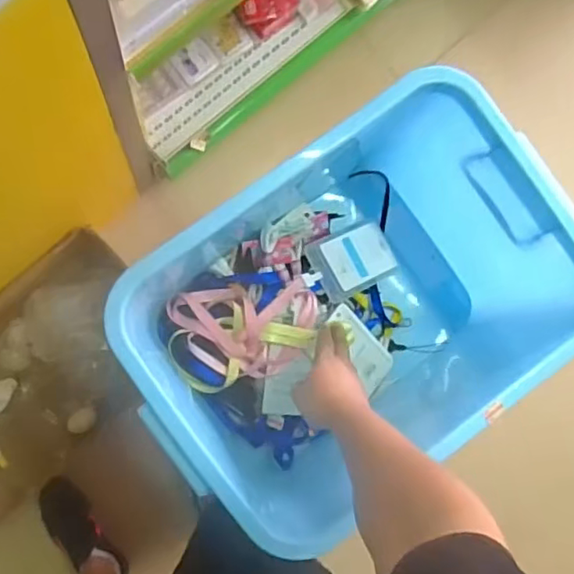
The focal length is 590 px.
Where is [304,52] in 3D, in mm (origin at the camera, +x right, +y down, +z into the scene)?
(36, -481, 1249)

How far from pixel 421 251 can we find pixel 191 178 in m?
0.609

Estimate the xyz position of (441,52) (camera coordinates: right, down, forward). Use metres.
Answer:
(0.391, -0.594, 1.562)

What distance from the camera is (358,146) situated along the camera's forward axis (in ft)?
2.850

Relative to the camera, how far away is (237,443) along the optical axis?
787 mm

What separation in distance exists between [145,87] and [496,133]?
2.370 ft

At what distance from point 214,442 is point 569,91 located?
4.678ft

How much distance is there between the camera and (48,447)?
121.0 centimetres

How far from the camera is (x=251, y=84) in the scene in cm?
120.6

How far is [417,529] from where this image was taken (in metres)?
0.404

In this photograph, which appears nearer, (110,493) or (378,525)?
(378,525)

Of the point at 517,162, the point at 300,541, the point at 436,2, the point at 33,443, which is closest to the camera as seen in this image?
the point at 300,541

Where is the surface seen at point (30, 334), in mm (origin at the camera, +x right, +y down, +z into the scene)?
(-516, 96, 1159)

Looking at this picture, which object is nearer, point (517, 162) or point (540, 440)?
point (517, 162)

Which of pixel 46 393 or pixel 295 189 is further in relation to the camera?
pixel 46 393

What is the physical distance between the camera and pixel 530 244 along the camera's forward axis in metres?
0.706

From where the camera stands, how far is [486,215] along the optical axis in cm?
74.1

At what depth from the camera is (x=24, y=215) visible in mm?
1005

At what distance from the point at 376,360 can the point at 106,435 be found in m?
0.680

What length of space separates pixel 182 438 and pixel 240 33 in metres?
0.892

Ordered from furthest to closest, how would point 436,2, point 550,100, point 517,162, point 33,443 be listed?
1. point 550,100
2. point 436,2
3. point 33,443
4. point 517,162

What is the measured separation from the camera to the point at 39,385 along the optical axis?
121.0cm

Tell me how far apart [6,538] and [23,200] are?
3.811ft
